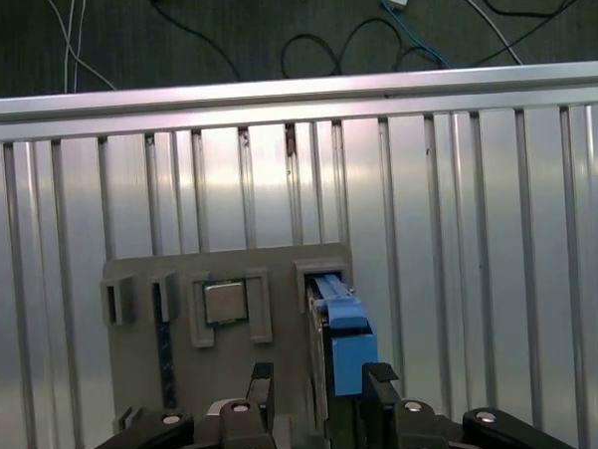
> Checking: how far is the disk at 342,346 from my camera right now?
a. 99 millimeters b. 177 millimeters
b.
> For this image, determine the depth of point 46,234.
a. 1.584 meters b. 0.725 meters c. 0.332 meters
c.
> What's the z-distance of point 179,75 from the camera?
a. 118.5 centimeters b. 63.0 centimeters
a.
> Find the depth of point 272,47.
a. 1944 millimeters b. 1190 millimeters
b.
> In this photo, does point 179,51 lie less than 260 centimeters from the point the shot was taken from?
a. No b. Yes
b.
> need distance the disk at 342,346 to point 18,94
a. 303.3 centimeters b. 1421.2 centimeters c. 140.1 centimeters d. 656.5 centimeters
c.
